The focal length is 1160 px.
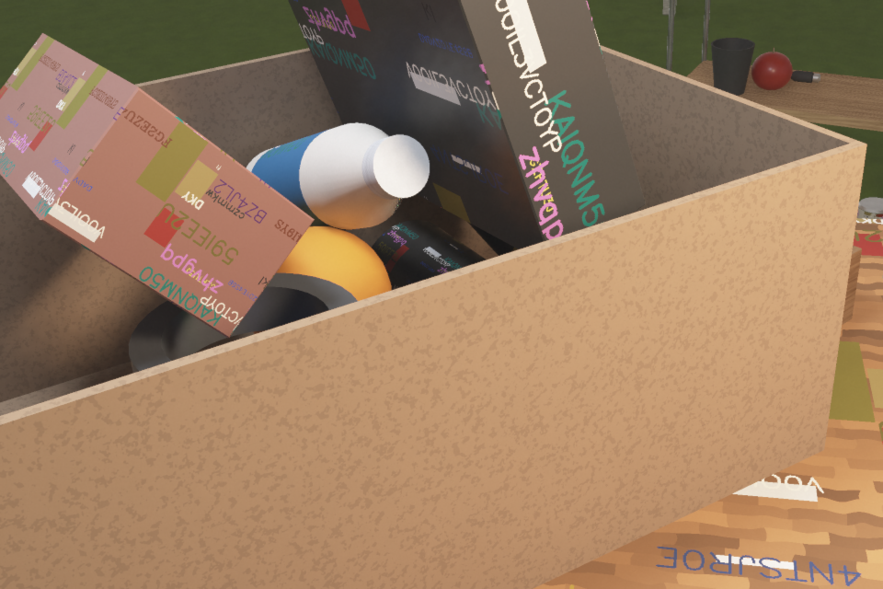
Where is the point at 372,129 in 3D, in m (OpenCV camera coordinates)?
(-0.035, -0.084, 0.591)

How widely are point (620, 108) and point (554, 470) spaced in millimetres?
250

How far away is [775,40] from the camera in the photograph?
3.473 m

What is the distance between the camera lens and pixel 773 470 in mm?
588

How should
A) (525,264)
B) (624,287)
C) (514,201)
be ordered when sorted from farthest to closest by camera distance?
(514,201)
(624,287)
(525,264)

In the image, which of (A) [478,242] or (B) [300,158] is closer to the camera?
(B) [300,158]

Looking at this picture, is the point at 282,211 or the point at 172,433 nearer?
the point at 172,433

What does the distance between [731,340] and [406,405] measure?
0.562 ft

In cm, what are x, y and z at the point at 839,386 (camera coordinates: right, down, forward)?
(22.5, 5.2, 65.6)

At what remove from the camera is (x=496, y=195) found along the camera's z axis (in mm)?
556

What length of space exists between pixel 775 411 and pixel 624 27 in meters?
3.256

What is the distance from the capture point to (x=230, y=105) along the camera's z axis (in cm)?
67.6

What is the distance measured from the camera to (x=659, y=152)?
25.36 inches

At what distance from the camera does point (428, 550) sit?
48.0cm

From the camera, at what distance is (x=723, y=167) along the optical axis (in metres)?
0.603

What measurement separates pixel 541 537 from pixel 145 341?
7.69 inches

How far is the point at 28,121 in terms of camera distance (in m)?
0.525

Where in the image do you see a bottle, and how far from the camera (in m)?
(346,174), 0.569 m
